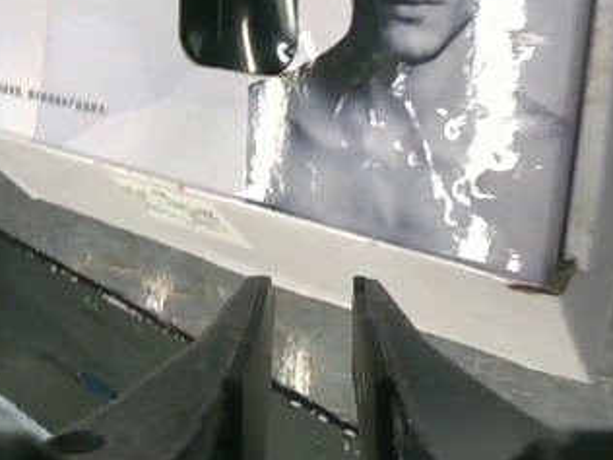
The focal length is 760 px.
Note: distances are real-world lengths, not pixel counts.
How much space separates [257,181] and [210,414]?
0.140 m

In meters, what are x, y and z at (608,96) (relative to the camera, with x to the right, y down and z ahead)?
(0.064, -0.028, 0.158)

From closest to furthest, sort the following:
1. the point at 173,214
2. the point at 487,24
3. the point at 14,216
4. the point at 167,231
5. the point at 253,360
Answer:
1. the point at 253,360
2. the point at 487,24
3. the point at 173,214
4. the point at 167,231
5. the point at 14,216

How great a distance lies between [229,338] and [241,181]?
0.382 ft

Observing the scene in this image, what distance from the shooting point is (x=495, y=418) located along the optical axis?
0.081m

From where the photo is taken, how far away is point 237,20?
0.209 metres

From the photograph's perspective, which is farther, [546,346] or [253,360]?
[546,346]

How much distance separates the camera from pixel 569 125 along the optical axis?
0.528 ft

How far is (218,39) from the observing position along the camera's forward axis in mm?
216

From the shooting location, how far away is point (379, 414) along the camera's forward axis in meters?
0.107

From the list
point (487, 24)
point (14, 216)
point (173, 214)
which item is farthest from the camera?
point (14, 216)

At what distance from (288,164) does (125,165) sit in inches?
2.57

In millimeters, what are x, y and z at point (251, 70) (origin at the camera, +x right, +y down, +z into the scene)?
(-15, -44, 210)

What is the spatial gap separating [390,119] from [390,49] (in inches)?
0.69

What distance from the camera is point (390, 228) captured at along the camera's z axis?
19.4cm

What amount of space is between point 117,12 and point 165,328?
7.21 inches

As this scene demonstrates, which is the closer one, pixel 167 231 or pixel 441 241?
pixel 441 241

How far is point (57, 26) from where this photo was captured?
0.261 m

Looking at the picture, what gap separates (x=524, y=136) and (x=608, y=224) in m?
0.032

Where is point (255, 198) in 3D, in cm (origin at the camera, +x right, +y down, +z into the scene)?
(-1.5, -0.9, 22.2)

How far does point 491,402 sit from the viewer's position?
3.41 inches

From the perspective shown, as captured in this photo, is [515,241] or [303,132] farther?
[303,132]

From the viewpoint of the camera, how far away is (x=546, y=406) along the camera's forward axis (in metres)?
0.256
